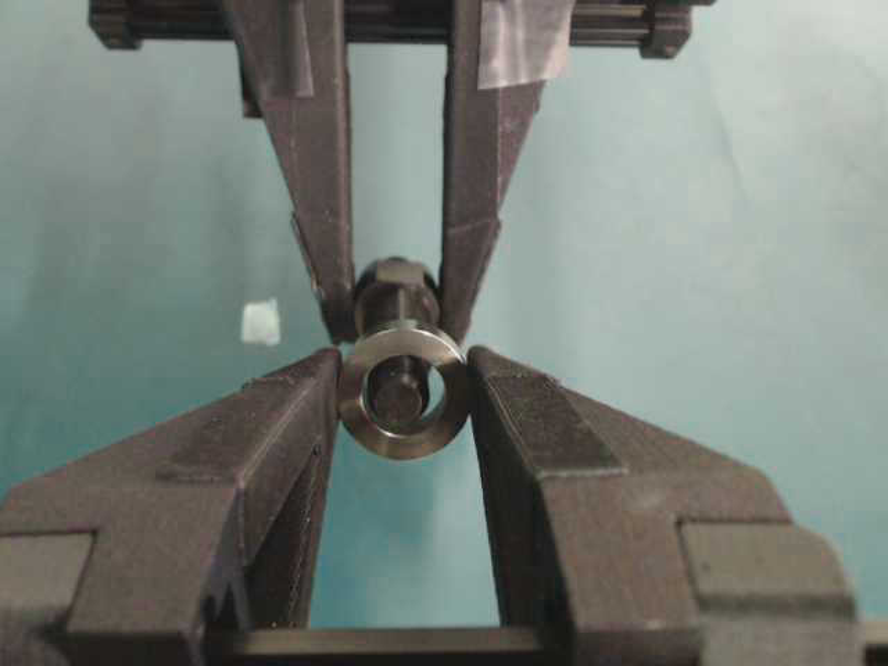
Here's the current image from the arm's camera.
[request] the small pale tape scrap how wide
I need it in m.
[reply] Approximately 0.012 m
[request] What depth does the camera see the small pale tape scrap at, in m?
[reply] Approximately 0.277 m
